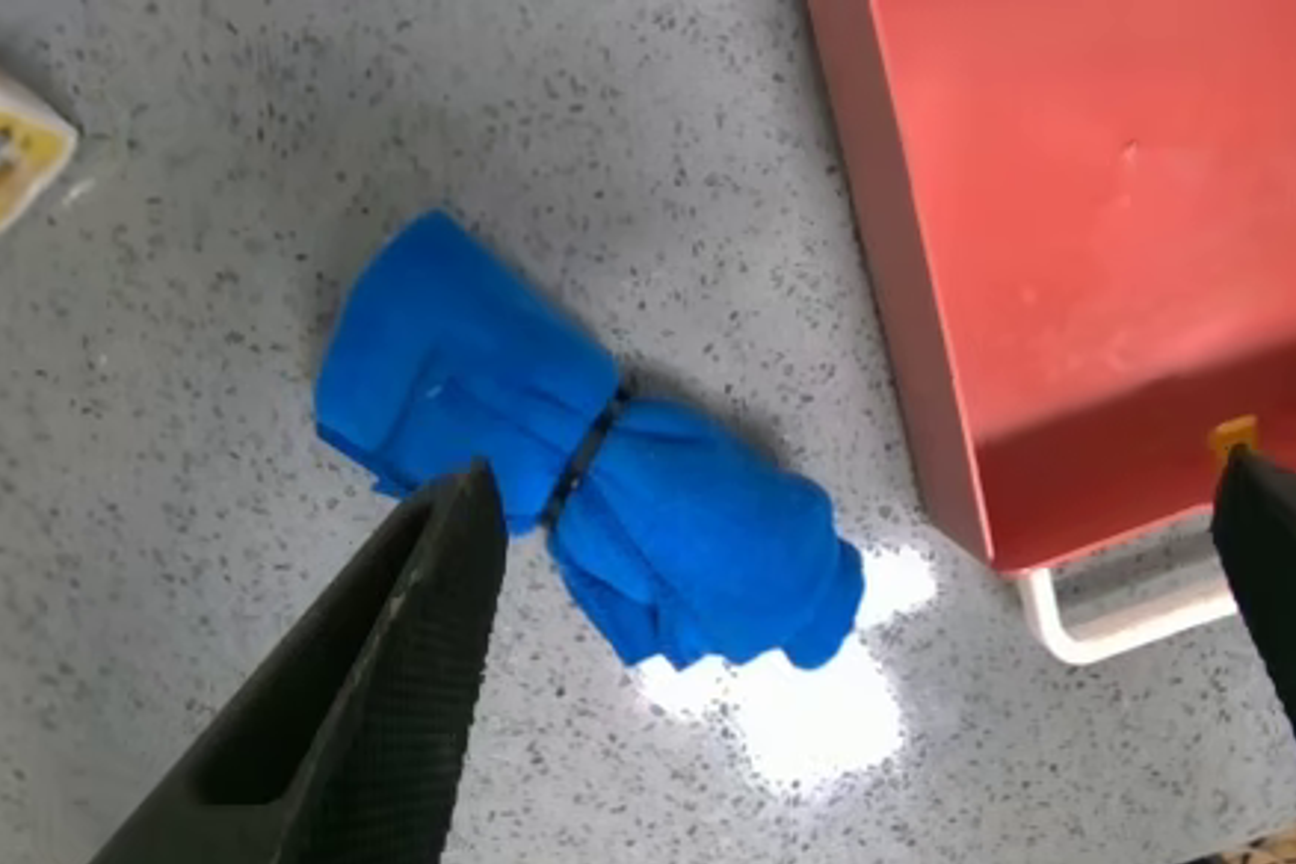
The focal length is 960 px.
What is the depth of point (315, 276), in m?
0.284
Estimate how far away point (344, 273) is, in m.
0.285
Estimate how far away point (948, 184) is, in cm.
31.2
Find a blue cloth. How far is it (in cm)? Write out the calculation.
Position in the image: (596, 489)
Edges: (343, 301), (832, 659)
Apparent span = √((832 − 343)² + (659 − 301)²) = 606 px
Physical span ≈ 16.8 cm
Depth = focal length × physical span ÷ apparent span = 960 × 16.8 ÷ 606 = 26.6 cm
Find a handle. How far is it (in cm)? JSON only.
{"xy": [1164, 611], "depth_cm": 32.3}
